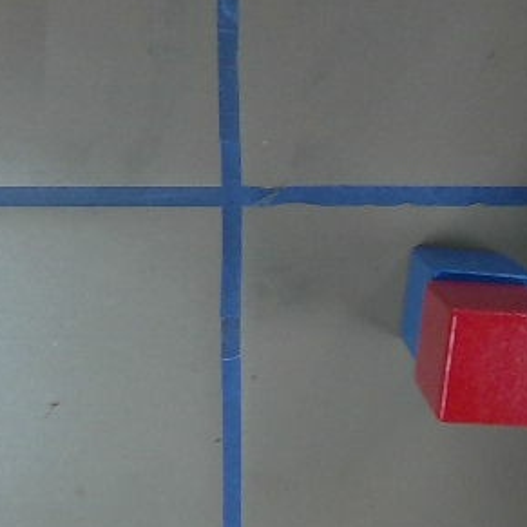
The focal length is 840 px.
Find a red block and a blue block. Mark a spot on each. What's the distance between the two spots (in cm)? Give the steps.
Red block: pixel (495, 339), depth ≈ 34.2 cm
Blue block: pixel (435, 263), depth ≈ 39.6 cm
Offset in the image plane ≈ 3.7 cm
Depth offset = 39.6 - 34.2 = 5.4 cm
Straight-line distance = √(offset in the image plane² + depth offset²) = √(3.7² + 5.4²) = 6.5 cm
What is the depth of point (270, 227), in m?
0.42
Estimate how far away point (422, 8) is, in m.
0.39
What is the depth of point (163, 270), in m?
0.43
